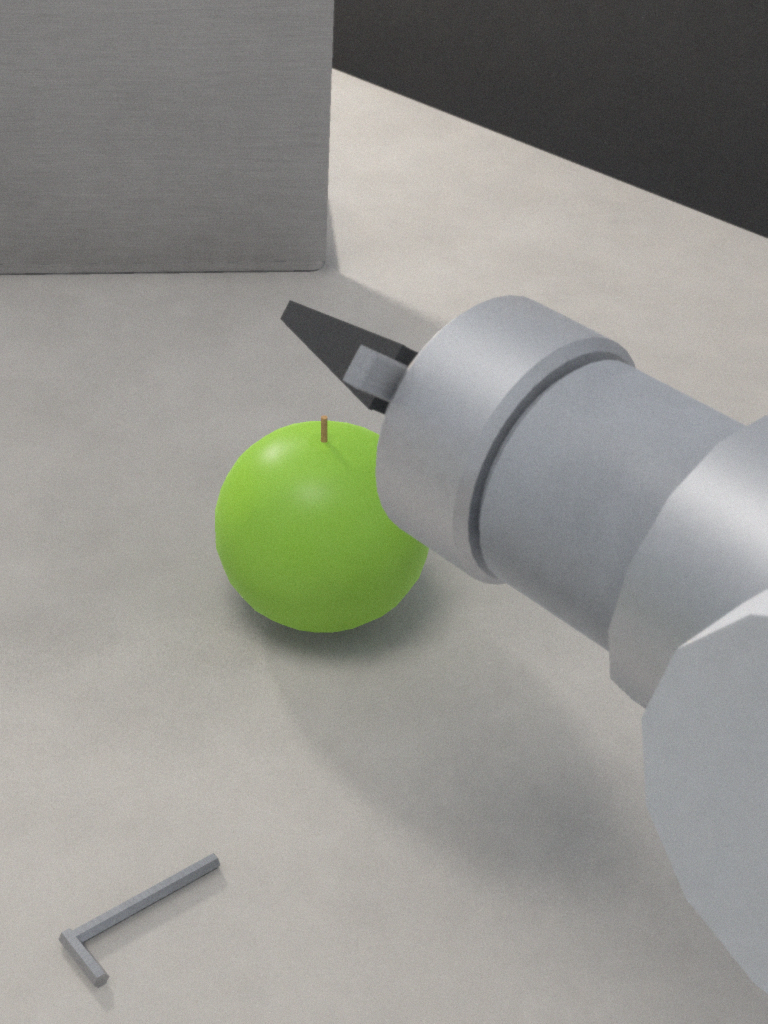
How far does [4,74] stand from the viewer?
0.728 m

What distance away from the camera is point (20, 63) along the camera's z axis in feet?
2.374

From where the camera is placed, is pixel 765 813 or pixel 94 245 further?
pixel 94 245

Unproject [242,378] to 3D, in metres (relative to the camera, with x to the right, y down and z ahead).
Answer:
(-0.071, -0.067, 0.740)

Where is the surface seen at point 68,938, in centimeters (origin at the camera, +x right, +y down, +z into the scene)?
(-9.5, 12.8, 44.7)

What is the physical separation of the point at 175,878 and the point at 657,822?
0.207 metres

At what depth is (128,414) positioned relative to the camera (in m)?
0.708

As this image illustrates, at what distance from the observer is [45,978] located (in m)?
0.440

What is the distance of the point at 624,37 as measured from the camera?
103.3 cm

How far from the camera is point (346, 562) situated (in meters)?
0.532

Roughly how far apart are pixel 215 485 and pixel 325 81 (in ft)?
0.741

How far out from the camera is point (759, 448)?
12.37 inches

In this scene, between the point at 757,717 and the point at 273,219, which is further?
the point at 273,219

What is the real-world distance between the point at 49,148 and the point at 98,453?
0.186 meters

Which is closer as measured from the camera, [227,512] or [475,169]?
[227,512]

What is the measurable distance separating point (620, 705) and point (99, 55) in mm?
410

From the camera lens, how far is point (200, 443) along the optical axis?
0.689 m
